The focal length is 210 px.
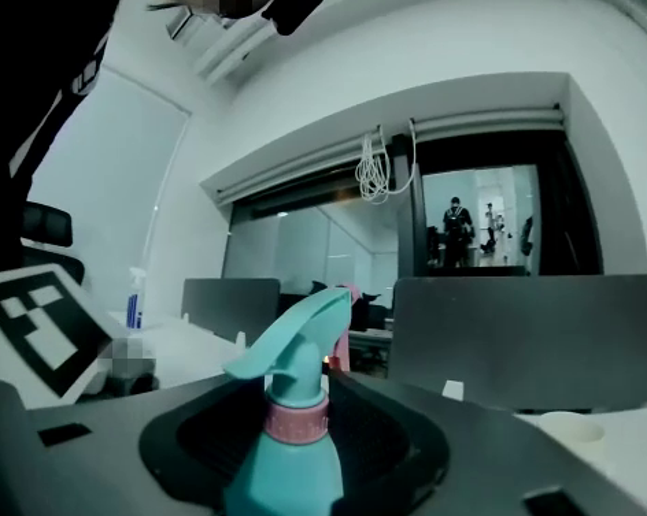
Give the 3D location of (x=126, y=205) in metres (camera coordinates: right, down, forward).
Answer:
(-1.230, -0.355, 0.964)

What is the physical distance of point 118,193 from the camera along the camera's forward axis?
0.917m

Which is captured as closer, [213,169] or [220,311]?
[220,311]

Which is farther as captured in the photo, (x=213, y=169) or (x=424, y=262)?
(x=213, y=169)

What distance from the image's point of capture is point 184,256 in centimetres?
128.1

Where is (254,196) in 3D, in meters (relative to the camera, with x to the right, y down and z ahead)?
(-0.551, -0.507, 1.590)

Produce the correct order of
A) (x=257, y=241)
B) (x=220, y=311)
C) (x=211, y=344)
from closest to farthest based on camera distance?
(x=211, y=344) < (x=220, y=311) < (x=257, y=241)

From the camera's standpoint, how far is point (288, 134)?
3.169ft

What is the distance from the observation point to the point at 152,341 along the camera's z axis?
1.703 feet

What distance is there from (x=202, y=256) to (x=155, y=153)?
83.5 centimetres

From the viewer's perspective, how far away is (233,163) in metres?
1.175

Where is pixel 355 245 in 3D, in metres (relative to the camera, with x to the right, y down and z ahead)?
(0.200, -0.077, 1.292)

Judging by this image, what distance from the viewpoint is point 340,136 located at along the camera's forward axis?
0.962 m

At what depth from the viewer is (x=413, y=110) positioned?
2.535ft

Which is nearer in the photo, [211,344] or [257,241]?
[211,344]

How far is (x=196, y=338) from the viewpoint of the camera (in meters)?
0.677

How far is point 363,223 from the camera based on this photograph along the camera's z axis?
1.270m

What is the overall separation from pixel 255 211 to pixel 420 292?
5.245 feet

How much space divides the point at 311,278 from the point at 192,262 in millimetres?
885

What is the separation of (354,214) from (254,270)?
0.915 metres

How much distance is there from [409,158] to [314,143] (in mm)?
474

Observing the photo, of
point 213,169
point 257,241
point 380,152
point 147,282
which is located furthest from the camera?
point 257,241

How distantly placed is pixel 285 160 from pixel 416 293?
1062 millimetres
